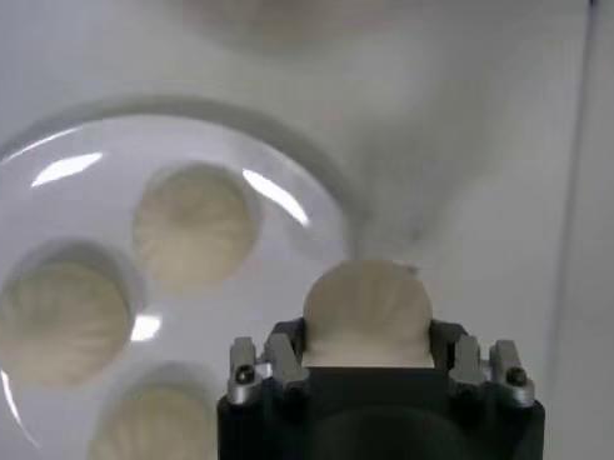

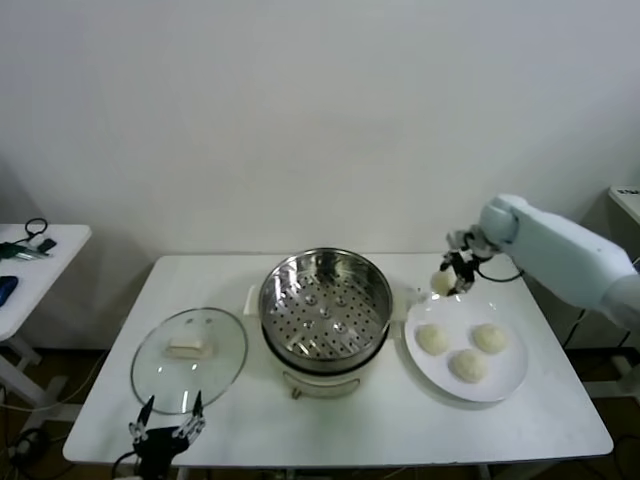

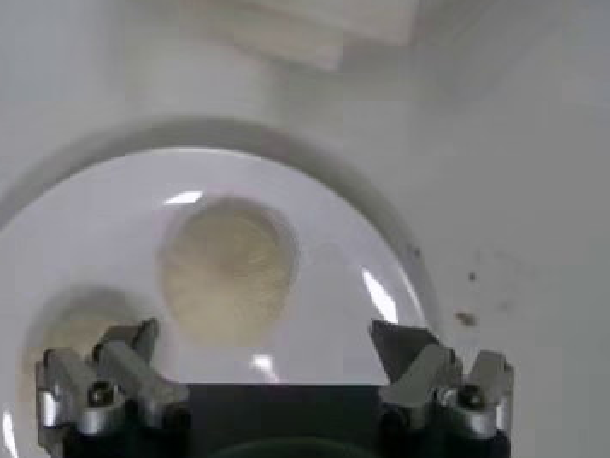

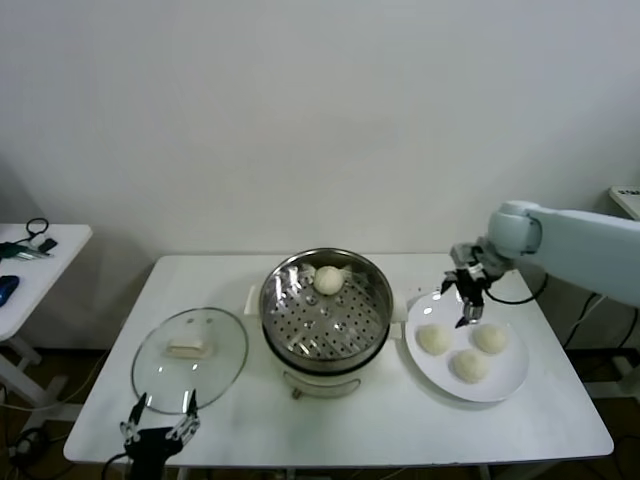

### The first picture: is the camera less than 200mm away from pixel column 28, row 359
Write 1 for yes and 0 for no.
0

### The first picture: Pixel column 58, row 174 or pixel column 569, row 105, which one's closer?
pixel column 58, row 174

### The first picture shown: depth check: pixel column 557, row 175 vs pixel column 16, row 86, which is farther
pixel column 557, row 175

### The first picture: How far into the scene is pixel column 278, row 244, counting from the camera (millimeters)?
357

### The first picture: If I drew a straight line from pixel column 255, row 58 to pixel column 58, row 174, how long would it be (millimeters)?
182

